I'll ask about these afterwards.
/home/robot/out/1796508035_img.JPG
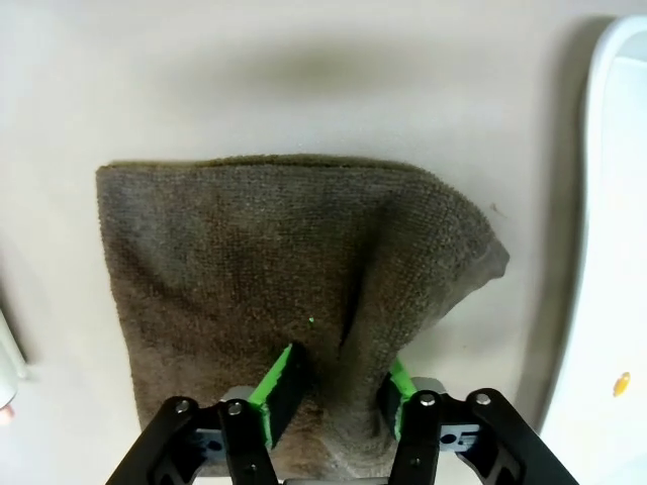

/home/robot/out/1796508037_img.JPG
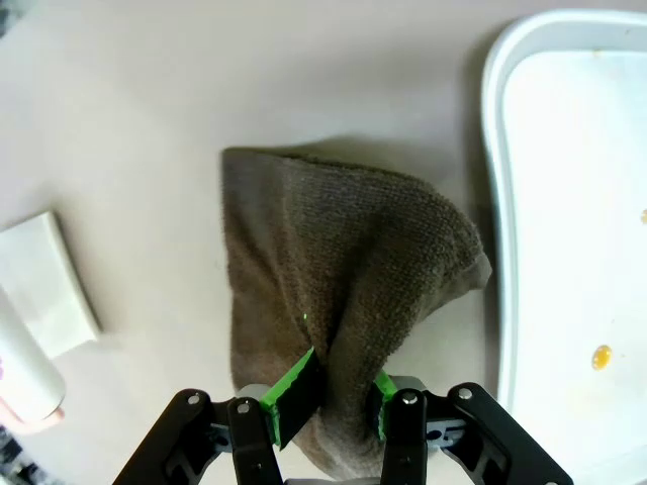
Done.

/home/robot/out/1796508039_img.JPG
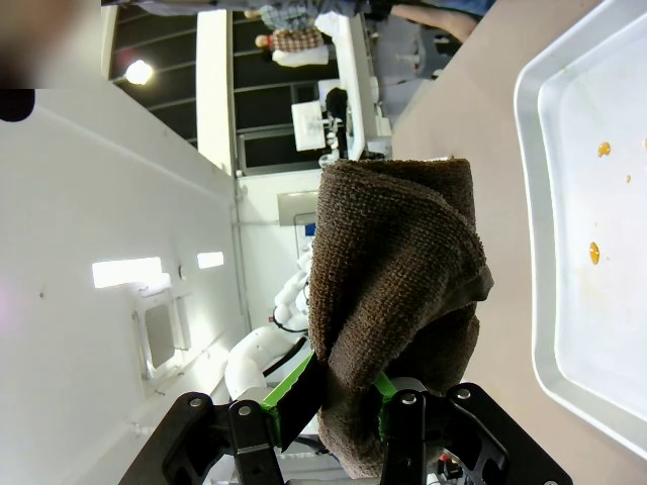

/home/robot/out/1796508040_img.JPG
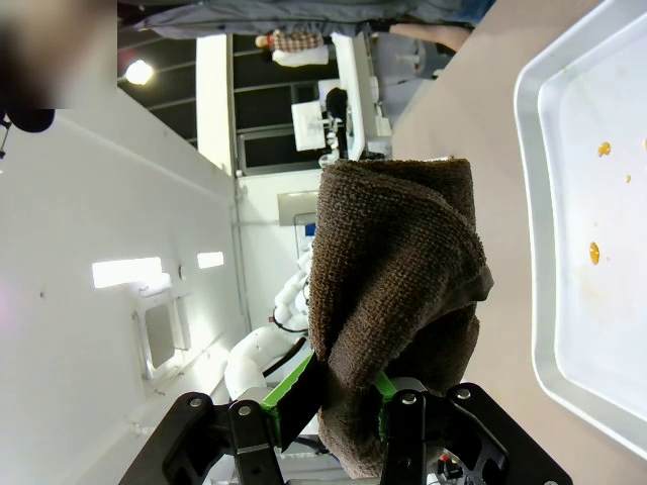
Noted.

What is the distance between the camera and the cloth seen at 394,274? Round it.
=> 0.11 metres.
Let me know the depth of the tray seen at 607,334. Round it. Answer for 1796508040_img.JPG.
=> 0.27 metres.
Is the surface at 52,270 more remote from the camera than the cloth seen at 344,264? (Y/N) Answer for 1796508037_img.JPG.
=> Y.
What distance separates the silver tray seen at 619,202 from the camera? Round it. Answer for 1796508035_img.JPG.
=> 0.13 metres.
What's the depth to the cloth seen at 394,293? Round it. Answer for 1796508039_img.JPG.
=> 0.11 metres.
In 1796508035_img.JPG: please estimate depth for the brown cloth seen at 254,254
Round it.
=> 0.13 metres.
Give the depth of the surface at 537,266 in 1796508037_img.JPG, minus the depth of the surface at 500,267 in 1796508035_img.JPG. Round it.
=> 0.04 metres.
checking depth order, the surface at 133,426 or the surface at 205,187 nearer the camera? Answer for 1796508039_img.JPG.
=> The surface at 133,426.
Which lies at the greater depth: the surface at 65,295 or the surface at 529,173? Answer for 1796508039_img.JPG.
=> The surface at 65,295.
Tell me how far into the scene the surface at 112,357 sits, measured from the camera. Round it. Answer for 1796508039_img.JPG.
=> 2.22 metres.
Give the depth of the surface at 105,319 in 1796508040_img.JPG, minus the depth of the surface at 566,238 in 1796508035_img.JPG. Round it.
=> 2.10 metres.
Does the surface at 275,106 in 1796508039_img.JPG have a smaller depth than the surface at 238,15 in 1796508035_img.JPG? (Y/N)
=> N.
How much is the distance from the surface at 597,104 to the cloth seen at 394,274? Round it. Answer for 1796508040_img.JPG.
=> 0.30 metres.
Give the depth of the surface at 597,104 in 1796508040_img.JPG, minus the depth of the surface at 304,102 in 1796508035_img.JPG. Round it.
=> 0.13 metres.
